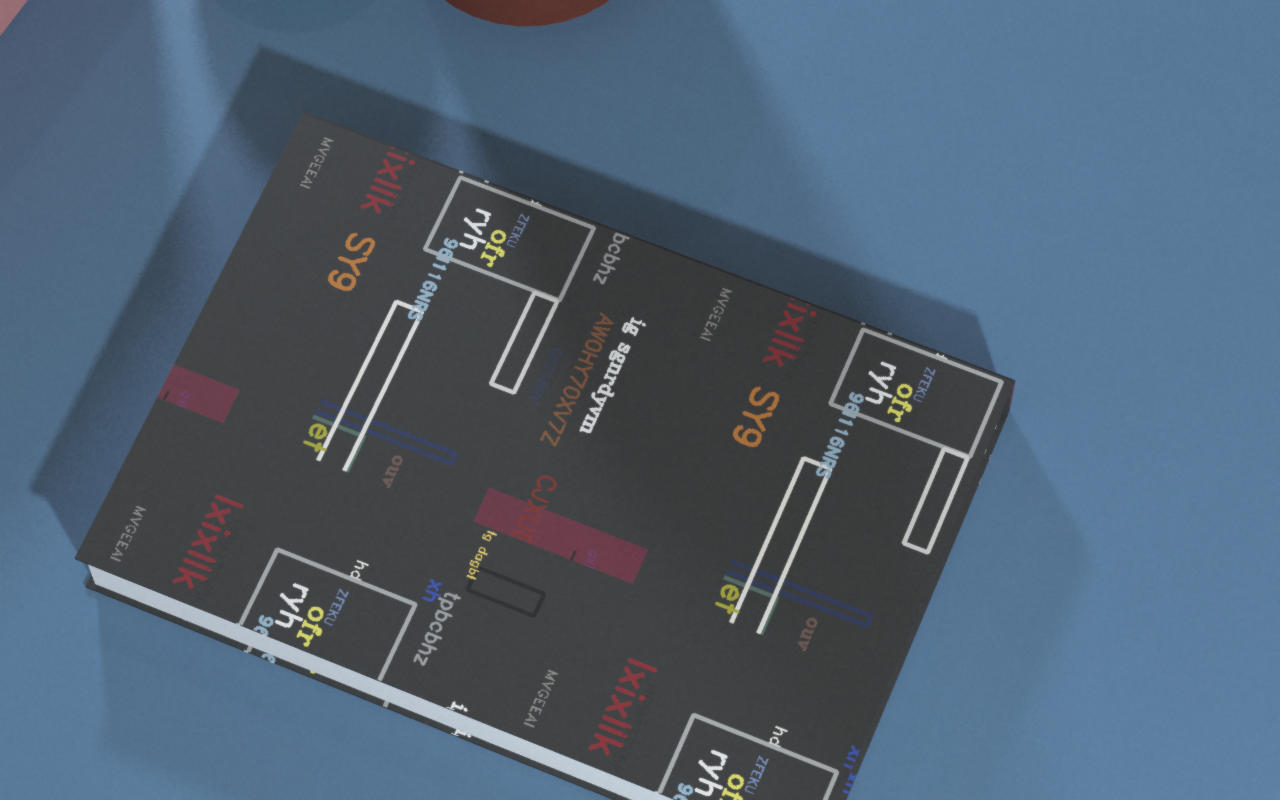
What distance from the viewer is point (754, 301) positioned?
0.984 meters

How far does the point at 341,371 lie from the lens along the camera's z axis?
38.49 inches

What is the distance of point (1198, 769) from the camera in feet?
3.137

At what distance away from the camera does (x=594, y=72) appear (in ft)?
3.389

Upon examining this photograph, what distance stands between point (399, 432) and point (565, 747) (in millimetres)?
91

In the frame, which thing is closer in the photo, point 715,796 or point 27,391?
point 715,796

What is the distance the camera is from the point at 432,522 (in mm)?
961

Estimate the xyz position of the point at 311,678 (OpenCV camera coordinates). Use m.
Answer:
(-0.080, 0.068, 0.967)

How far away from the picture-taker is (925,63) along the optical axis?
1.033 meters

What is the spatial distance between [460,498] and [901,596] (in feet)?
0.359

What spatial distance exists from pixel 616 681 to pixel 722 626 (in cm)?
2.9

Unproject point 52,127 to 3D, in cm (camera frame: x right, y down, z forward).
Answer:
(-15.2, -7.0, 102.8)

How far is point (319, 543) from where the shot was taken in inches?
37.77

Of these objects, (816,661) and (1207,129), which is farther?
(1207,129)

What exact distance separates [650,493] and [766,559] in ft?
0.108

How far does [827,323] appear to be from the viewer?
98.2 centimetres
